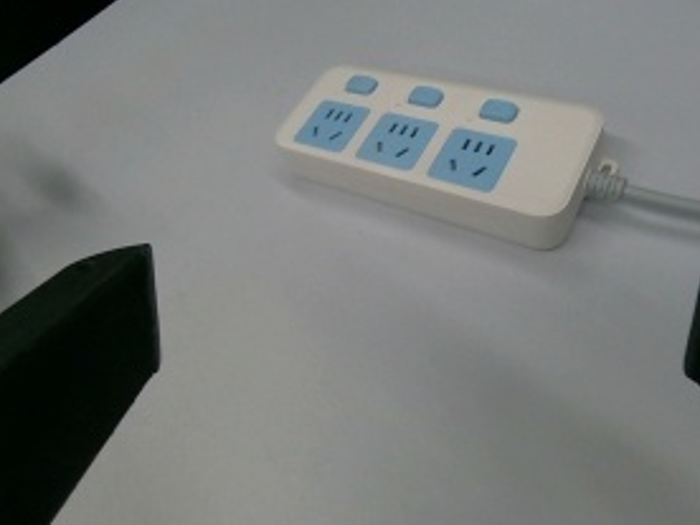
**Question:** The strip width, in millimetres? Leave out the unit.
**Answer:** 74

